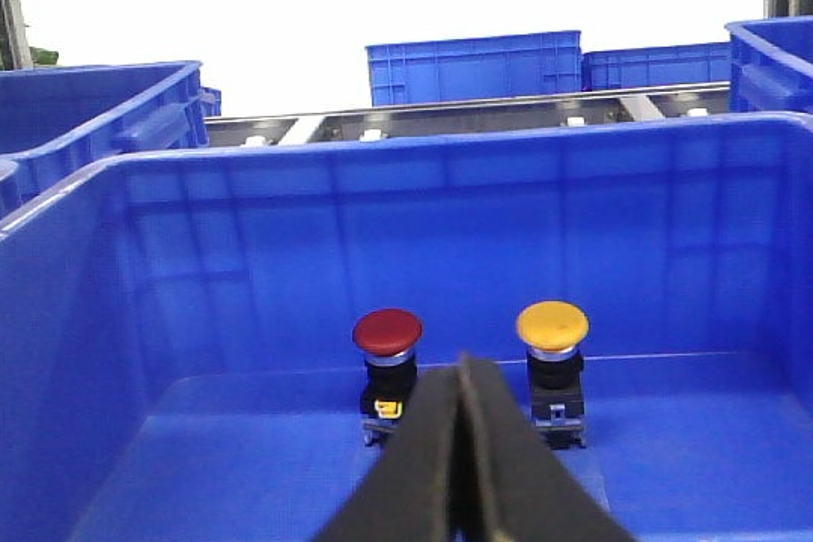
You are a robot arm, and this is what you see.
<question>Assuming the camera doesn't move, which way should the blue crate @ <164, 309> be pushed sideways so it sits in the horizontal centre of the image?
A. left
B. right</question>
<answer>B</answer>
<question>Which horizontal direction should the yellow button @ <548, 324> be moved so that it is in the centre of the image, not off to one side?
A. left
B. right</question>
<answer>A</answer>
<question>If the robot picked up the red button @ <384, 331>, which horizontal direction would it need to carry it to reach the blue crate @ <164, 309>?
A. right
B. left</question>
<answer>B</answer>
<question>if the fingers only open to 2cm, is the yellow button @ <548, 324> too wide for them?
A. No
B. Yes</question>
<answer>B</answer>
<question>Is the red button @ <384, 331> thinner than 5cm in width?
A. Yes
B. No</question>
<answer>A</answer>
